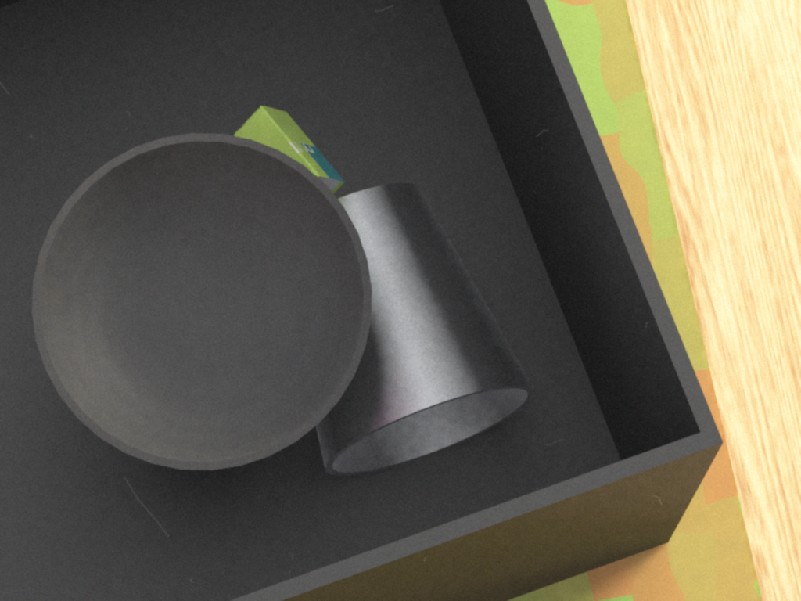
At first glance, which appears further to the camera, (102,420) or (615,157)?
(615,157)

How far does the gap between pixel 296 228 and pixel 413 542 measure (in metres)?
0.161

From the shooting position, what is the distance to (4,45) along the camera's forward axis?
1.413m

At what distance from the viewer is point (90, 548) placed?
1360 mm

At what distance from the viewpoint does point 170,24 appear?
141.8cm

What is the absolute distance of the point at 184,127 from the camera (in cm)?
140.6

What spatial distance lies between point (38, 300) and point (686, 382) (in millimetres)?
241

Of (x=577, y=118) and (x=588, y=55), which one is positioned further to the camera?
(x=588, y=55)

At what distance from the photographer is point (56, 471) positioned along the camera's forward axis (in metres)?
1.367

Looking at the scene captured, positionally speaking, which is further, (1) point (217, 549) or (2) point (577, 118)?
(1) point (217, 549)

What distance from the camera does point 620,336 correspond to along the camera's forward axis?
4.235ft

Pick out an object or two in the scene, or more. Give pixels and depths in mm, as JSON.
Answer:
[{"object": "cup", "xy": [418, 345], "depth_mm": 1302}]

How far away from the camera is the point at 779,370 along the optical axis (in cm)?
218.7

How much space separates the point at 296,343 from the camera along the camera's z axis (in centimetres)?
130.5

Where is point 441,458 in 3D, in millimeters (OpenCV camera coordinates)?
(16, 61, 1374)

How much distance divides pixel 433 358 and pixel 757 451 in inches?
35.39

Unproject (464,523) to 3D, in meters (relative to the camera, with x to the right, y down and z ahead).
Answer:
(0.022, 0.076, 1.197)

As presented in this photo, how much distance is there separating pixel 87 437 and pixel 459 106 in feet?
0.656
